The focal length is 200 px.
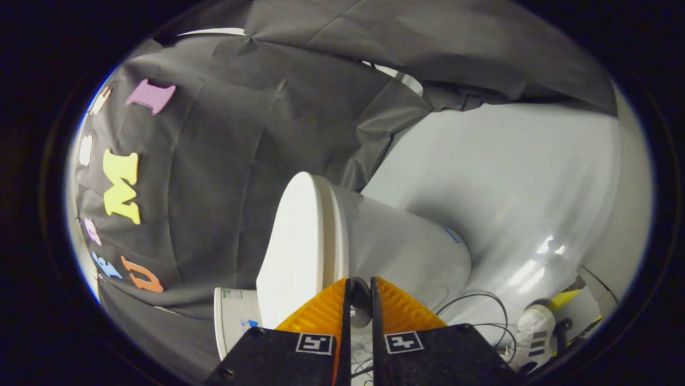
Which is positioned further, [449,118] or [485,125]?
[449,118]

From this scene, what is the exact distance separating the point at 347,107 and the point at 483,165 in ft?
2.057

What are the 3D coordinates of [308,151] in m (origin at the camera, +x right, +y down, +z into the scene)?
(-0.175, -0.240, 0.974)

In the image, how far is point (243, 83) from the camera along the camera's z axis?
66.2cm

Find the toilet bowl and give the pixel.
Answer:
(406, 249)

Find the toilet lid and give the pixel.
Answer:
(292, 249)

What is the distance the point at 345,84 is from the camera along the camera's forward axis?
2.309 ft

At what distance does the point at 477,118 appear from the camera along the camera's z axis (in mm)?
478

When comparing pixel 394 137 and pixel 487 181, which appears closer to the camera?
pixel 487 181

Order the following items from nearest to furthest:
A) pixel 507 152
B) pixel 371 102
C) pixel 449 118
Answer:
pixel 507 152
pixel 449 118
pixel 371 102

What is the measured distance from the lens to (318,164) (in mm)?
1032

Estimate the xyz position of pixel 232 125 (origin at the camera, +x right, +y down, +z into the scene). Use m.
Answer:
(-0.514, -0.357, 0.756)

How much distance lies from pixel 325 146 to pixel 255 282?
1.066 meters

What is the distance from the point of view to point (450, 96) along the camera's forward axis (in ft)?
1.764

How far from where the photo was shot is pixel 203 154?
730mm

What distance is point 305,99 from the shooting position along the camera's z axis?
77.9 cm

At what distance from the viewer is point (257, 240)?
3.368 ft

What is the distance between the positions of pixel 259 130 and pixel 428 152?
2.470 ft

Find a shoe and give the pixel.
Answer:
[534,334]

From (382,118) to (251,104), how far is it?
608 millimetres
